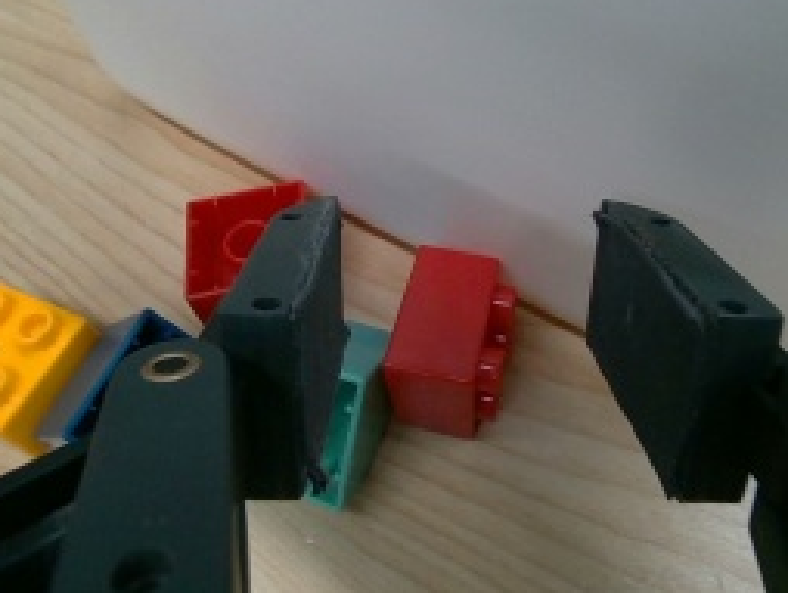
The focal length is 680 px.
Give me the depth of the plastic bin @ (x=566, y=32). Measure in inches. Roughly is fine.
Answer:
About 4 inches.
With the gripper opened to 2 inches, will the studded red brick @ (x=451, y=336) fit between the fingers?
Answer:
Yes
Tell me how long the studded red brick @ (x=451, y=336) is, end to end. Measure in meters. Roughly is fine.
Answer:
About 0.04 meters.
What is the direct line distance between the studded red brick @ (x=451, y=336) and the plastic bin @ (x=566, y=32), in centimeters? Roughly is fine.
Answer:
Approximately 7 centimeters.
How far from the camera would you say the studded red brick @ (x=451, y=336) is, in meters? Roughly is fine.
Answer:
0.14 meters.
